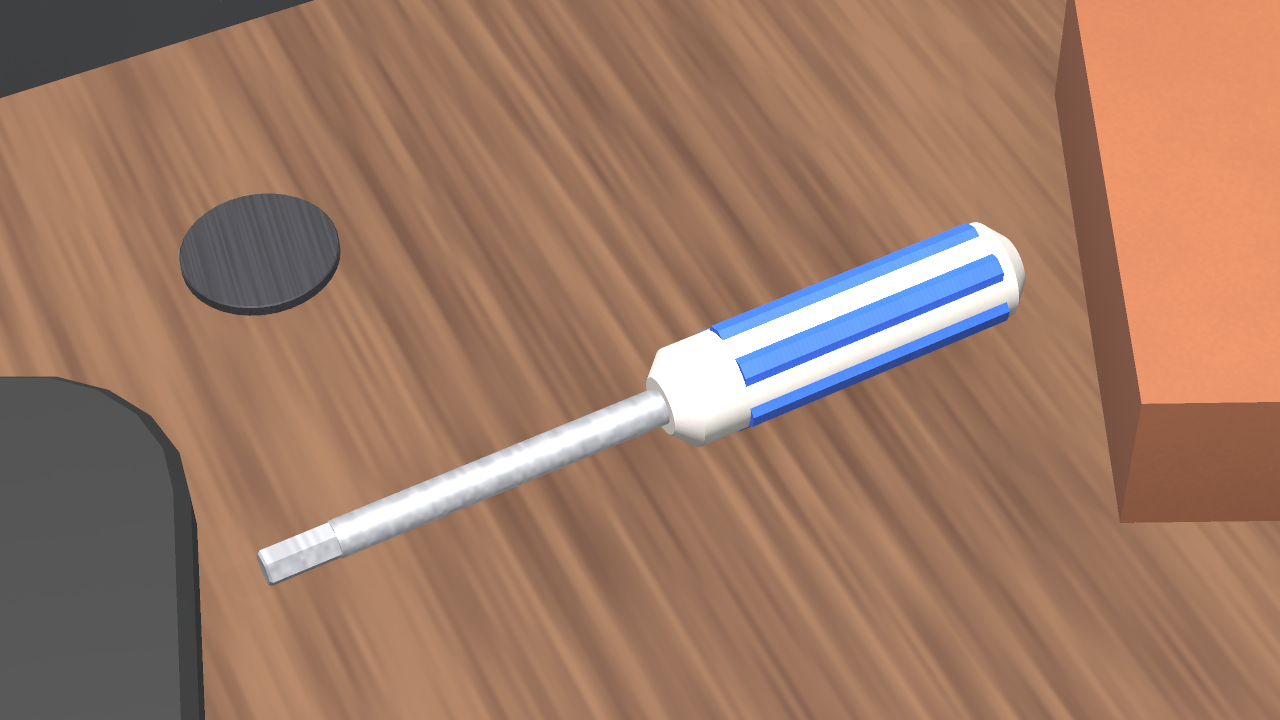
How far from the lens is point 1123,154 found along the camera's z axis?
1.206 feet

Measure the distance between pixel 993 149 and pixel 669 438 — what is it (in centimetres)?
7.5

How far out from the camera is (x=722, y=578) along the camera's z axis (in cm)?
35.1

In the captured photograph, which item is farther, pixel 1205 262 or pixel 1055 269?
pixel 1055 269

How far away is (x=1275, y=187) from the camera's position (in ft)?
1.189

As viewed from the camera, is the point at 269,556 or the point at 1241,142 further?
the point at 1241,142

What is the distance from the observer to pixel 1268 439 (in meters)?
0.342

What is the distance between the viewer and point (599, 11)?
0.427 meters

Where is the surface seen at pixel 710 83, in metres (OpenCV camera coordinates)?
(0.011, -0.043, 0.415)

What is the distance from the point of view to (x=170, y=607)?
1.105 feet

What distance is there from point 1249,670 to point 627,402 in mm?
88

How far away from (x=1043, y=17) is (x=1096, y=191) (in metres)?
0.061

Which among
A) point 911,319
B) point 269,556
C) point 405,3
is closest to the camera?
point 269,556

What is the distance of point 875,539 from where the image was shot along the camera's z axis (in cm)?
35.4

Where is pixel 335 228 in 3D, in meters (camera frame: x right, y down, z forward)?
(-0.045, -0.019, 0.393)

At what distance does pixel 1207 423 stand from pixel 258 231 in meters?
0.141

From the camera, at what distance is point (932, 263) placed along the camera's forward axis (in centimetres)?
36.7

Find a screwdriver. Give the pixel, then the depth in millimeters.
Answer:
[725,378], 356 millimeters
